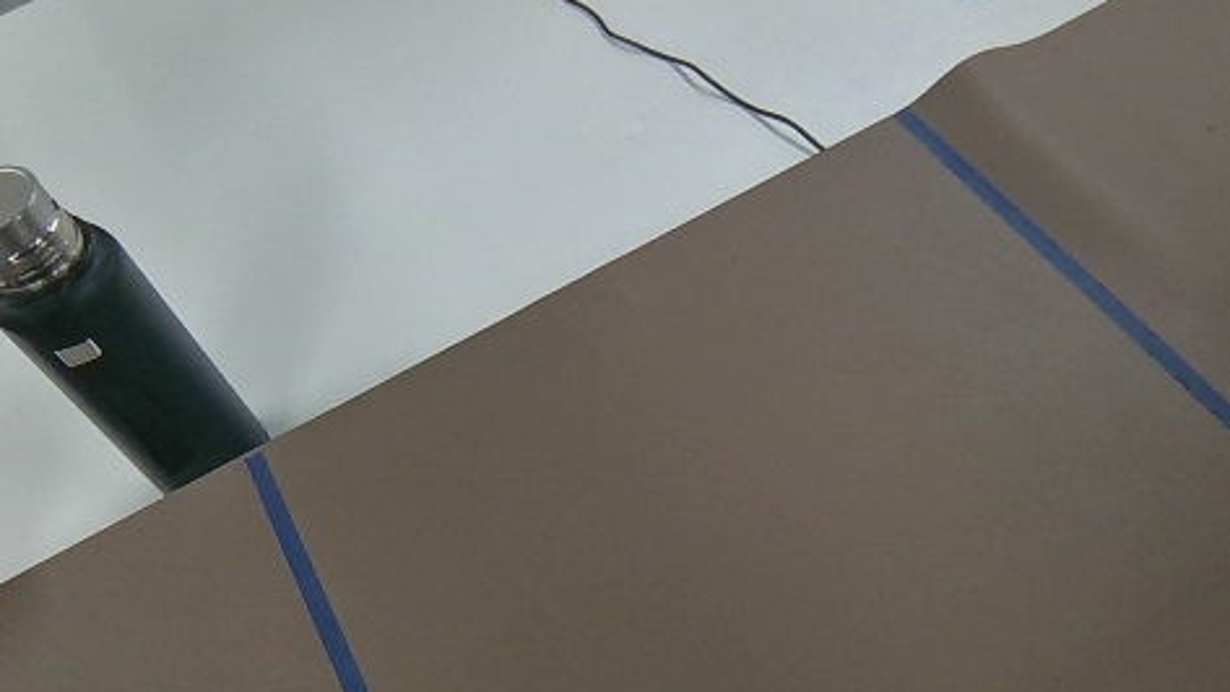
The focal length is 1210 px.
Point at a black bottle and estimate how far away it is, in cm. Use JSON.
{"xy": [63, 287], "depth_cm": 57.0}
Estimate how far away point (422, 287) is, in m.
0.816
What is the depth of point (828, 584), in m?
0.539
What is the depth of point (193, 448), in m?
0.669
